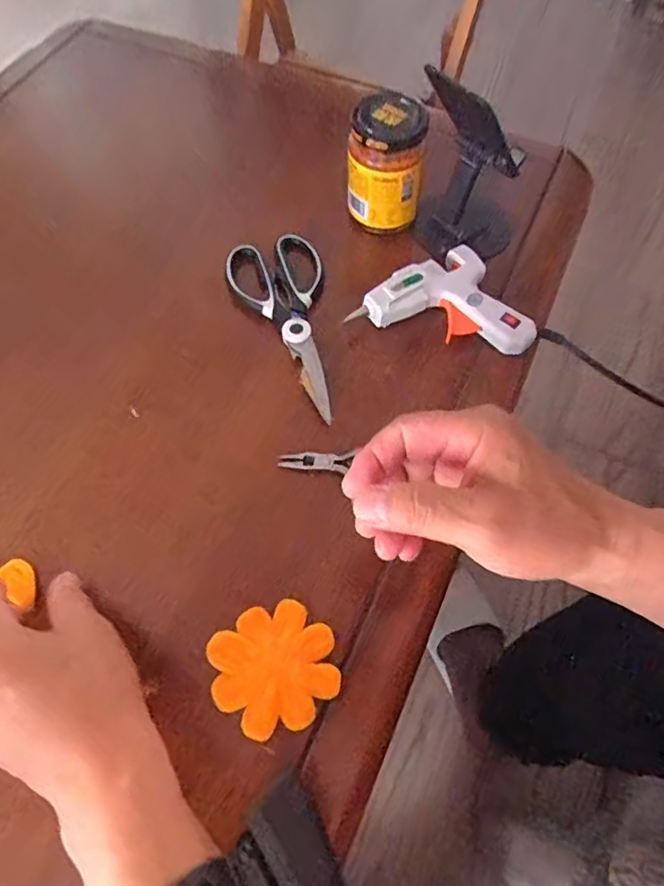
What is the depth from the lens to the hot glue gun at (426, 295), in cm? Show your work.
Edges: (363, 298), (537, 336)
Actual size parallel to the image plane: about 15.0 cm
Apparent size = sqrt((537 - 363)^2 + (336 - 298)^2) = 178 px
Focal length: about 540 px
Depth = focal length * actual size / apparent size = 540 * 15.0 / 178 = 45.5 cm
